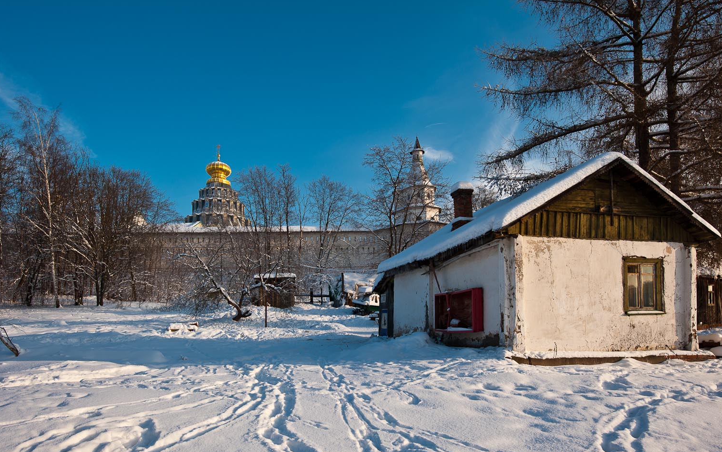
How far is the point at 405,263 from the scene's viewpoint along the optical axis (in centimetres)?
1432

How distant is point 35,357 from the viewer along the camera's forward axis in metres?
10.9

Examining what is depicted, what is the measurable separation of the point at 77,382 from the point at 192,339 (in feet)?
27.1

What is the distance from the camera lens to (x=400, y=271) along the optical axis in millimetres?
15324

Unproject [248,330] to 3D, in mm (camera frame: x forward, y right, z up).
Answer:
(19227, -4862, -4538)

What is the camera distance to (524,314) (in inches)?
378

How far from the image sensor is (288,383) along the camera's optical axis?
27.4 ft

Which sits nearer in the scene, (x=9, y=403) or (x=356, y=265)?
(x=9, y=403)

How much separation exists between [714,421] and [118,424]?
6.89 meters

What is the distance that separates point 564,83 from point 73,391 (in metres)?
13.8

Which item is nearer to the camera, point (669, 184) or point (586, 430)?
point (586, 430)

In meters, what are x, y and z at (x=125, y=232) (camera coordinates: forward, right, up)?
(33.04, -17.49, -0.50)

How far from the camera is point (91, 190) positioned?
3106 centimetres

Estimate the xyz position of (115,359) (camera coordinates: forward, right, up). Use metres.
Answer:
(11.05, -6.09, -3.31)

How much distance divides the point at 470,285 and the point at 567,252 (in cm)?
238

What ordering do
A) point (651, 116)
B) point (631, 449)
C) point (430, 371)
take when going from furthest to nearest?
point (651, 116) → point (430, 371) → point (631, 449)

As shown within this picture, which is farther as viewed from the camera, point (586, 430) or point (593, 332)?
point (593, 332)

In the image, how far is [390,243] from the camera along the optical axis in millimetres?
34025

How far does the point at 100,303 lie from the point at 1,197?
33.6 ft

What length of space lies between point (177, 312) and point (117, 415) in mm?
23787

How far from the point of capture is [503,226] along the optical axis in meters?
9.12

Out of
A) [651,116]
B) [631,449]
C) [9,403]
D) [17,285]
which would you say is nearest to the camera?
[631,449]

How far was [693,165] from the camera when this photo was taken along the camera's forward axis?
39.1 ft
